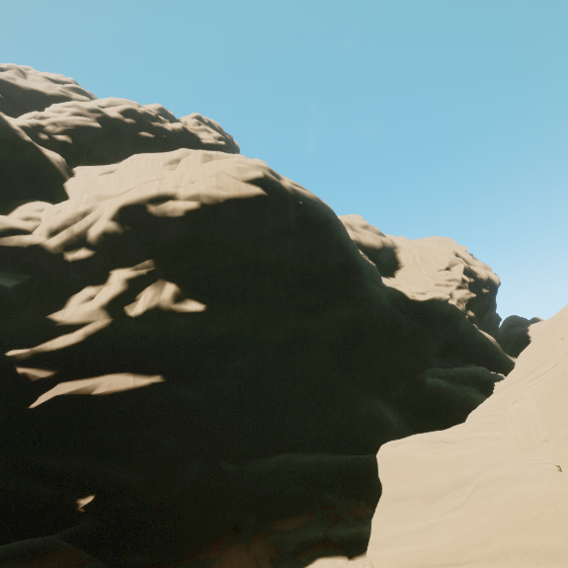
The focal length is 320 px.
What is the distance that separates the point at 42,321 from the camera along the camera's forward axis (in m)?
23.0

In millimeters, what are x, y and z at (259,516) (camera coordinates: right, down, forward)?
(-1925, 18142, 24003)

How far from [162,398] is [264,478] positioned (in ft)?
34.4

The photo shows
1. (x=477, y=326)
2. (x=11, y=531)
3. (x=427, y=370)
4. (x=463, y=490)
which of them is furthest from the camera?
(x=477, y=326)

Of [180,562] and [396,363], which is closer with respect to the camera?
[180,562]

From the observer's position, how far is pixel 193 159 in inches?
1388

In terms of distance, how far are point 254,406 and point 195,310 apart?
9245 millimetres

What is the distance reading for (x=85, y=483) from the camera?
18.1 meters

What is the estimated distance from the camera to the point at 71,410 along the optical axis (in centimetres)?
2027

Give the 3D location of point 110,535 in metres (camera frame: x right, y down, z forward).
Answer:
(-10.63, 15.41, 18.85)

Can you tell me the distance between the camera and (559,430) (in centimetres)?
481

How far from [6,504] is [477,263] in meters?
85.1

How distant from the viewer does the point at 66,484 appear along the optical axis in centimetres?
1757

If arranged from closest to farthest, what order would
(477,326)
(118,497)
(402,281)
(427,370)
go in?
(118,497)
(427,370)
(477,326)
(402,281)

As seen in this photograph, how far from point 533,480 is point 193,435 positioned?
77.7 ft

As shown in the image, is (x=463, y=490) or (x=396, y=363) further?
(x=396, y=363)

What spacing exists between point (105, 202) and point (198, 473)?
23.3 metres

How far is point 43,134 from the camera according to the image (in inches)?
1561

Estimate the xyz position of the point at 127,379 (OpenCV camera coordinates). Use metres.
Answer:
(-10.97, 6.76, 22.11)

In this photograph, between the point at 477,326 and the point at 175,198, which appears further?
the point at 477,326

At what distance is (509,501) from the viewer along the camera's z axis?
4958 millimetres

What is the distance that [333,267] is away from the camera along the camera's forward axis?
38.5 m

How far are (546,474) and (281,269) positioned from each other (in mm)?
29841
